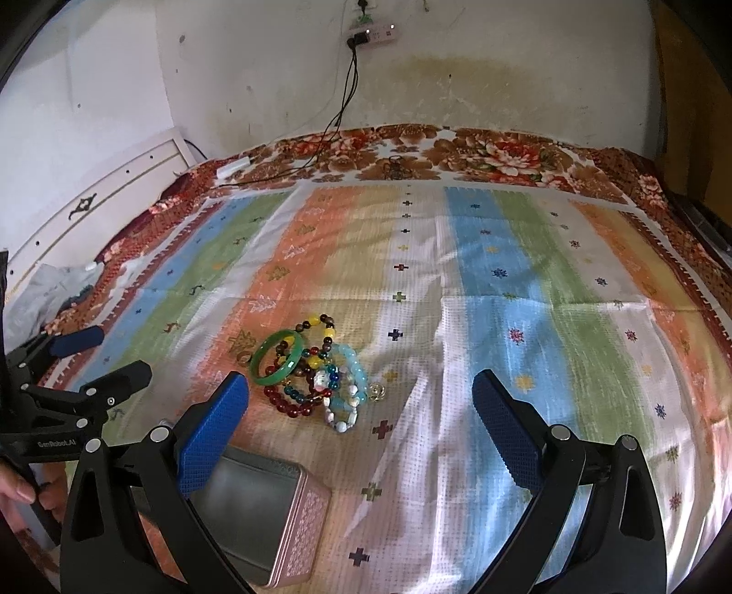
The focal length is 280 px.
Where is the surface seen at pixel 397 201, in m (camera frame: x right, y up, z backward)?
(0.069, 0.208, -0.568)

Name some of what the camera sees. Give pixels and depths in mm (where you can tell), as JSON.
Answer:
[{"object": "open pink tin box", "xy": [293, 525], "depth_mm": 124}, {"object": "green bangle", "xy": [277, 357]}, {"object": "dark red bead bracelet", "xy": [286, 404]}]

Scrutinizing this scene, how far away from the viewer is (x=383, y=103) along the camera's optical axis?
31.75 inches

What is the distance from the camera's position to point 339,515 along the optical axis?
0.172 metres

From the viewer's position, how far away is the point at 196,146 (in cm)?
102.2

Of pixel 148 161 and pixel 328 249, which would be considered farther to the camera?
pixel 148 161

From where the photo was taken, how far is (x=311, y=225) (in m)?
0.530

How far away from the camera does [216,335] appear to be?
0.338 m

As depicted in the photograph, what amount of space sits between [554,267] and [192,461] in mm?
469

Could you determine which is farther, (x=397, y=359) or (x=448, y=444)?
(x=397, y=359)

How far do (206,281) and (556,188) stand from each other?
0.867 meters

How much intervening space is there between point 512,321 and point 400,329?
0.436ft

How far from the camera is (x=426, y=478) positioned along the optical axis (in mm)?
188

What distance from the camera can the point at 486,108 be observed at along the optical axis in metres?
0.731

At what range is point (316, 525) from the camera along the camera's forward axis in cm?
15.5

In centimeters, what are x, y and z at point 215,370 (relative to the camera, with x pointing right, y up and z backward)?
(-18.0, -8.6, -29.7)

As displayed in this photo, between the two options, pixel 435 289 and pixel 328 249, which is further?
pixel 328 249

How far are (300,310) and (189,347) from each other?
16.6cm
